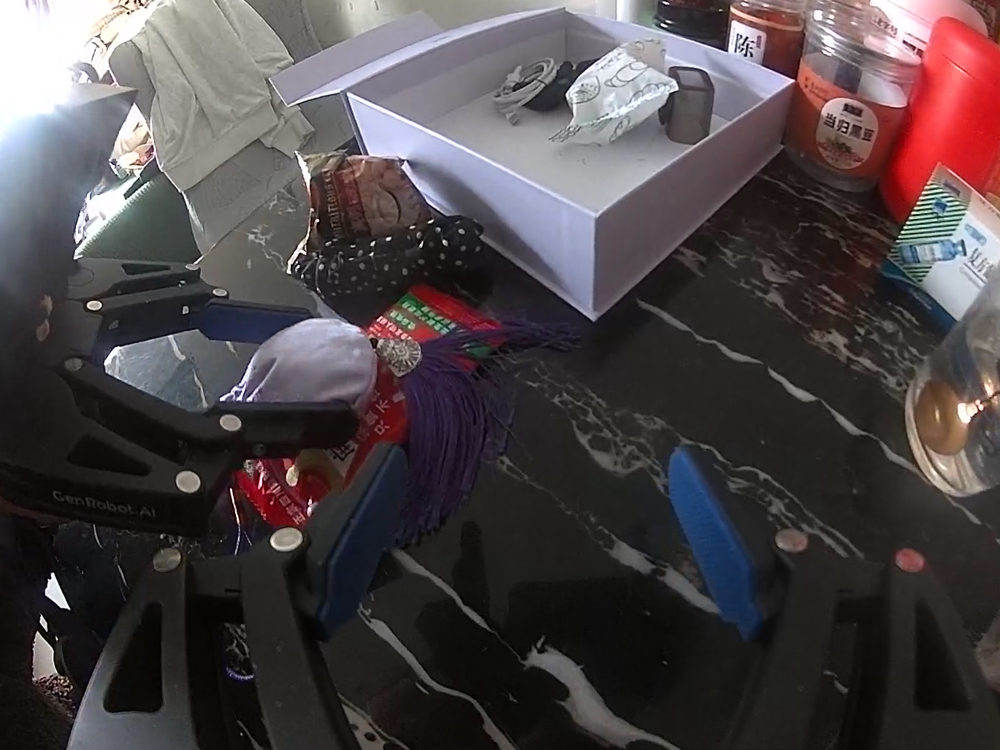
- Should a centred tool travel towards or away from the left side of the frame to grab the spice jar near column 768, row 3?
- Away from
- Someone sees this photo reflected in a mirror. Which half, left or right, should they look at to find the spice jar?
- Left
